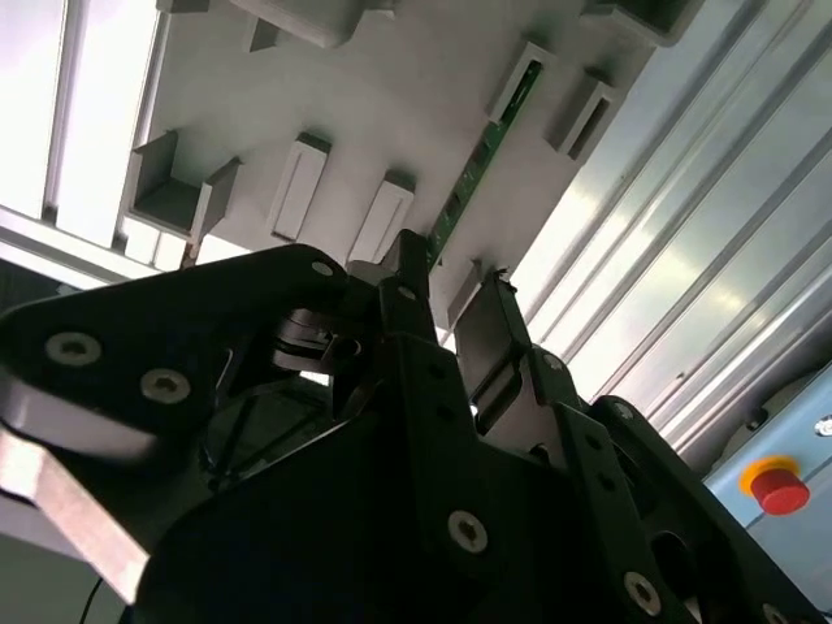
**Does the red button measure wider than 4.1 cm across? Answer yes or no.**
no

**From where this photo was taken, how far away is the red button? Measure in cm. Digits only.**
31.1

